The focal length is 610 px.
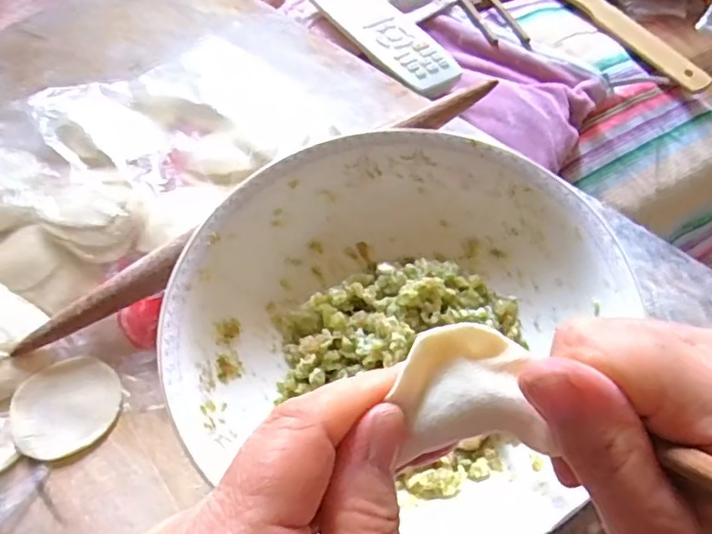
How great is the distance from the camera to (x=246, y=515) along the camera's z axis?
0.440ft

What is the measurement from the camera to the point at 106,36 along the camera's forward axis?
20.24 inches

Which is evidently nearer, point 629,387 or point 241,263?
point 629,387

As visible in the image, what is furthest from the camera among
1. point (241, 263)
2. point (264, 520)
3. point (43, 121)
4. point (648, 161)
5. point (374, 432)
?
point (648, 161)

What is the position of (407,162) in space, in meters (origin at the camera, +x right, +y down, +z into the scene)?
(0.030, -0.060, 0.349)

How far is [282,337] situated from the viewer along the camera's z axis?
335 mm

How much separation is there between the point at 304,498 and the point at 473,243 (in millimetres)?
237

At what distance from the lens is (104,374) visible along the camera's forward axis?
34.5cm

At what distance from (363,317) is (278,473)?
0.190m

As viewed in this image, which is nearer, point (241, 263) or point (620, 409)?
point (620, 409)

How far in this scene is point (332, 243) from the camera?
1.175ft

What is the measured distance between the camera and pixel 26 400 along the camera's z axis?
0.335 metres

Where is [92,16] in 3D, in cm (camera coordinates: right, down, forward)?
(-22.2, -21.1, 53.0)

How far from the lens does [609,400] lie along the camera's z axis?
0.145 m

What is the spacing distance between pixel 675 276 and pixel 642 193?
0.514 ft

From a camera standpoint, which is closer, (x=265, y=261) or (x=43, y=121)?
(x=265, y=261)

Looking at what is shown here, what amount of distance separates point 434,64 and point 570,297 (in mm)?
245

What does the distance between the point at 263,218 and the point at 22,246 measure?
0.529 ft

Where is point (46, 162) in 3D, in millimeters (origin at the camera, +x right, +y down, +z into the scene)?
(-196, -66, 397)

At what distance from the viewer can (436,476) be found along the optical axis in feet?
0.907

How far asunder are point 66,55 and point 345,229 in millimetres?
305

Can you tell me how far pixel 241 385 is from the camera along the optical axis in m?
0.305

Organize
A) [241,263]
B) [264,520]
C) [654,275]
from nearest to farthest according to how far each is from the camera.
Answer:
[264,520]
[241,263]
[654,275]
